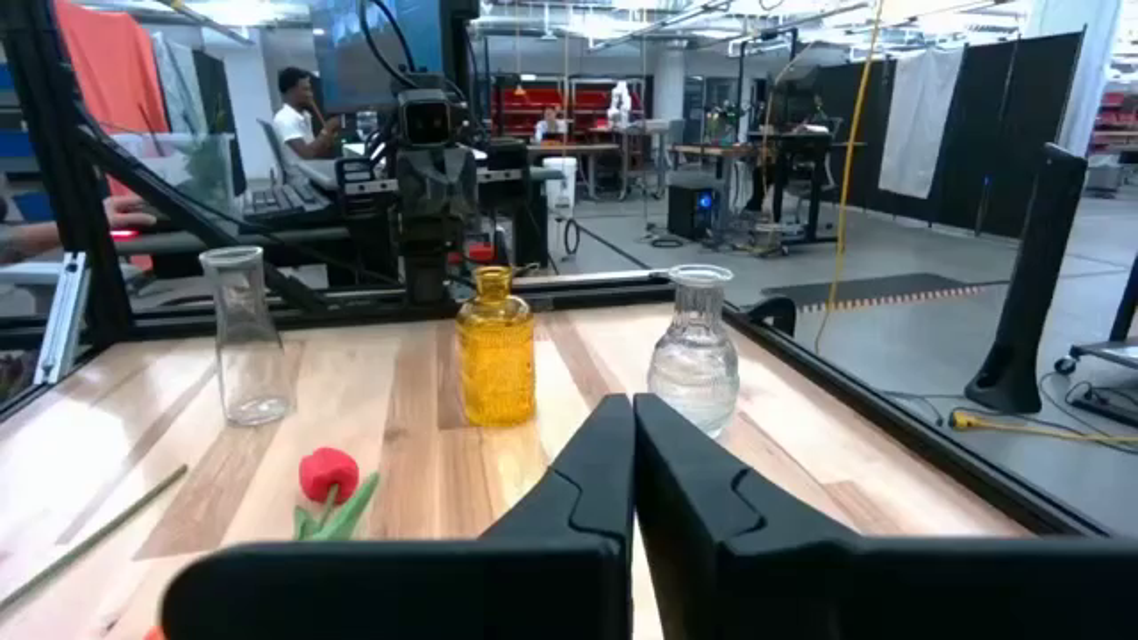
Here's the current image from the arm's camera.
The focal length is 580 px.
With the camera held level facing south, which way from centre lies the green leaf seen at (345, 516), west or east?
east
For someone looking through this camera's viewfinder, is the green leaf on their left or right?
left
